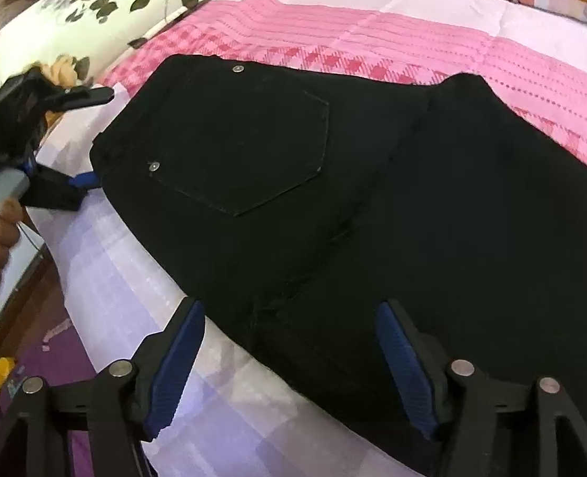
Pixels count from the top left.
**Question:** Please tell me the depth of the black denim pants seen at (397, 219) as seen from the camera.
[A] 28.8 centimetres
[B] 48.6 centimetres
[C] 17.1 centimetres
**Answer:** C

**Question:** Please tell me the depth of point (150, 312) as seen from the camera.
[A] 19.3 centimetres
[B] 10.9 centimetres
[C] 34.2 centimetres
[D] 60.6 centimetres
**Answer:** A

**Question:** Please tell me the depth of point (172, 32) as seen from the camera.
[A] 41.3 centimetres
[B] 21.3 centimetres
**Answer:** A

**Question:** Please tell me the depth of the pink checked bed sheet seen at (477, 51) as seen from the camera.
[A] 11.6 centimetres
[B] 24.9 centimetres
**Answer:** B

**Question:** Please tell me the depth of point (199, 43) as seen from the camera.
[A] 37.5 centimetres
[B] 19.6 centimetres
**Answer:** A

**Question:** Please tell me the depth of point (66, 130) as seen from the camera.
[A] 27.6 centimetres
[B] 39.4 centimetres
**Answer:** B

